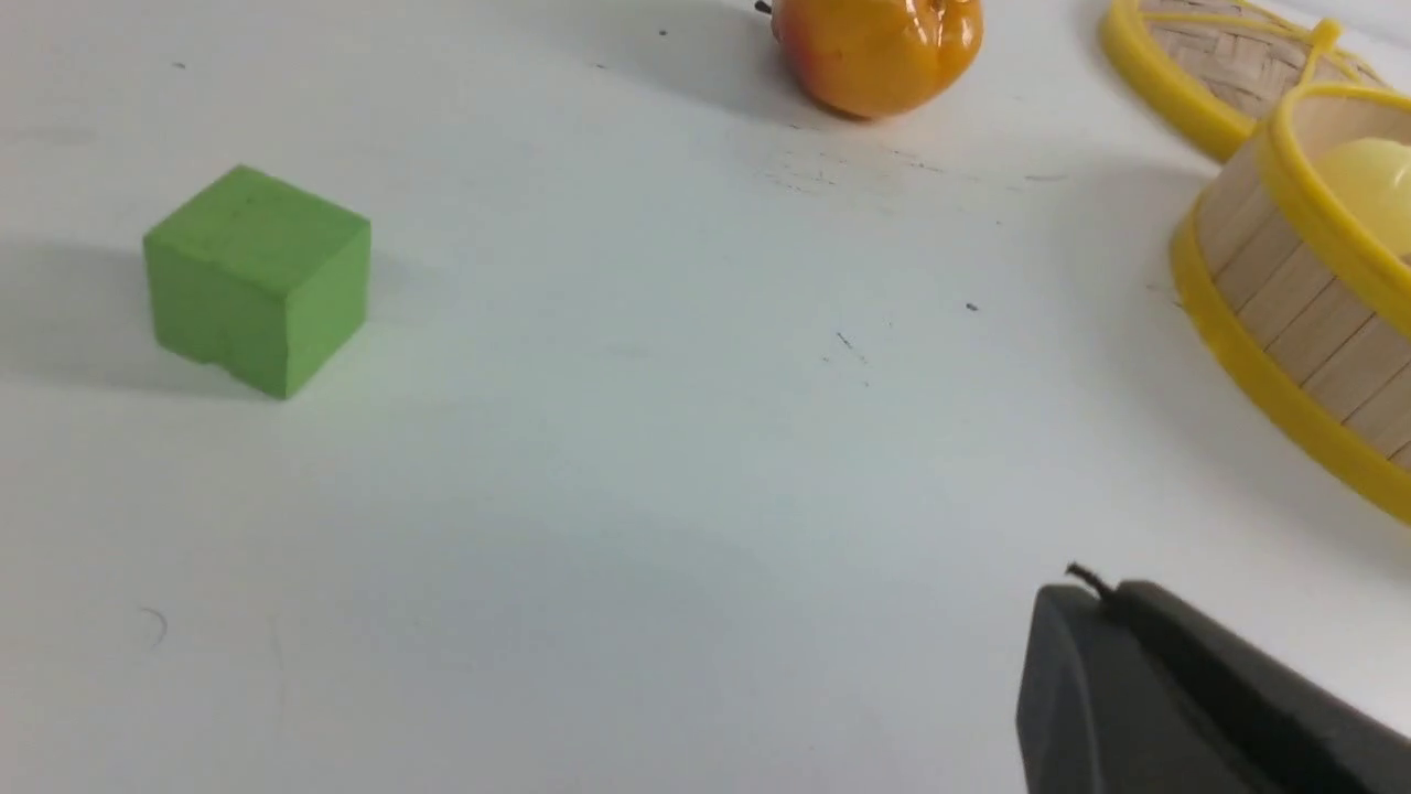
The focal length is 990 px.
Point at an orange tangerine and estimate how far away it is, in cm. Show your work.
Location: (878, 50)
Edge pixels: (786, 60), (973, 60)
Apparent span = 973 − 786 = 187 px
Actual span ≈ 7.5 cm
Distance from the camera = focal length × actual span / apparent span = 990 × 7.5 / 187 = 39.7 cm
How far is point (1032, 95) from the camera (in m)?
0.491
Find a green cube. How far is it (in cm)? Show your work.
Location: (260, 277)
Edge pixels: (148, 230), (360, 326)
Apparent span = √((360 − 148)² + (326 − 230)²) = 233 px
Actual span ≈ 5.4 cm
Distance from the camera = focal length × actual span / apparent span = 990 × 5.4 / 233 = 22.9 cm
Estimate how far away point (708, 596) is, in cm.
24.0
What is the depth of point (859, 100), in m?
0.397
